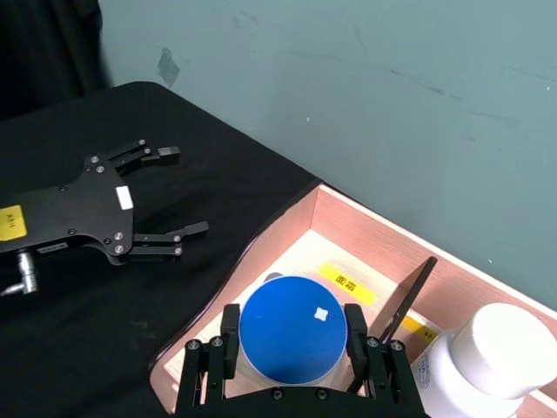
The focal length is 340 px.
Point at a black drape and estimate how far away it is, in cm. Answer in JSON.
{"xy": [49, 37], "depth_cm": 68.5}
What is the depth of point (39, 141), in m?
0.54
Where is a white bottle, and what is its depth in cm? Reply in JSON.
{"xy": [479, 370], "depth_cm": 14.6}
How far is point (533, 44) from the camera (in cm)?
28.1
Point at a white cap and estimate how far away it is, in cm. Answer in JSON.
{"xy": [503, 352], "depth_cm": 14.2}
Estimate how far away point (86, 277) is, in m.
0.37
